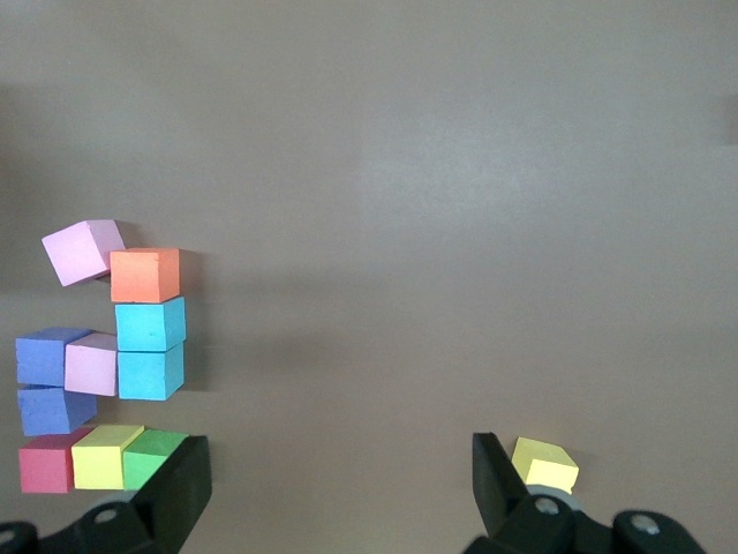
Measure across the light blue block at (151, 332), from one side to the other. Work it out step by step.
True size ≈ 5.9 cm
Opposite edges: (149, 303), (153, 351)
Size in pixels = √((153 − 149)² + (351 − 303)²) = 48 px
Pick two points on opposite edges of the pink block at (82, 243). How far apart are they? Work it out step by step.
True size ≈ 6.6 cm
Opposite edges: (75, 224), (96, 276)
Size in pixels = √((96 − 75)² + (276 − 224)²) = 56 px
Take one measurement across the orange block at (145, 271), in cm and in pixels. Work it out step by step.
True size ≈ 6.6 cm
Opposite edges: (145, 248), (145, 302)
Size in pixels = 302 − 248 = 54 px
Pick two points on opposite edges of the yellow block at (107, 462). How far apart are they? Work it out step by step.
True size ≈ 8.3 cm
Opposite edges: (107, 425), (107, 488)
Size in pixels = 488 − 425 = 63 px
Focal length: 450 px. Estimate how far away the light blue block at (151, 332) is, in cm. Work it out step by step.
Distance = focal length × true size / size in pixels = 450 × 5.9 / 48 = 55.3 cm
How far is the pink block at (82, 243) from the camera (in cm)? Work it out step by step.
Distance = focal length × true size / size in pixels = 450 × 6.6 / 56 = 53.0 cm
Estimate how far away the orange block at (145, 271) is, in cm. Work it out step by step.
Distance = focal length × true size / size in pixels = 450 × 6.6 / 54 = 55.0 cm
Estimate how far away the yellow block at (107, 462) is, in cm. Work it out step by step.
Distance = focal length × true size / size in pixels = 450 × 8.3 / 63 = 59.3 cm
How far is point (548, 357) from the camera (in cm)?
60.6
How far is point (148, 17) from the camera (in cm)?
55.2
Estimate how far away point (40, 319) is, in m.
0.608
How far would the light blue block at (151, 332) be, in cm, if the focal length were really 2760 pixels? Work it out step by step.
Distance = focal length × true size / size in pixels = 2760 × 5.9 / 48 = 339.3 cm
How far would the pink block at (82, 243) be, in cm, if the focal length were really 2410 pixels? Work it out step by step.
Distance = focal length × true size / size in pixels = 2410 × 6.6 / 56 = 284.0 cm
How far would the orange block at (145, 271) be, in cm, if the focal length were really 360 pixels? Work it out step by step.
Distance = focal length × true size / size in pixels = 360 × 6.6 / 54 = 44.0 cm
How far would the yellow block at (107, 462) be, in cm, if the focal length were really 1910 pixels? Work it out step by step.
Distance = focal length × true size / size in pixels = 1910 × 8.3 / 63 = 251.6 cm
